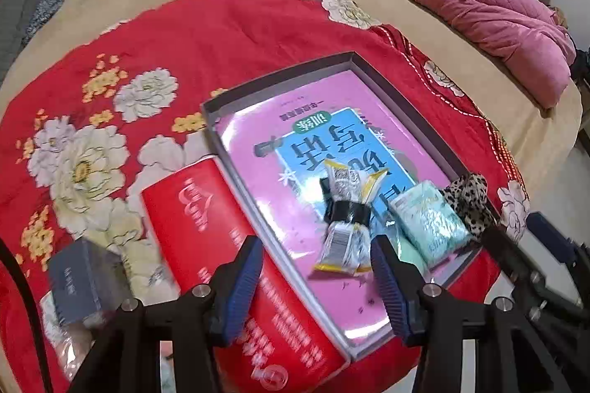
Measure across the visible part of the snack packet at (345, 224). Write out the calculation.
Actual span ≈ 9.6 cm
Edges: (338, 271), (355, 170)
Span in pixels = √((355 − 338)² + (271 − 170)²) = 102 px
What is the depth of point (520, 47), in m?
0.39
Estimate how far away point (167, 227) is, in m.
0.15
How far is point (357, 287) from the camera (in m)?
0.22
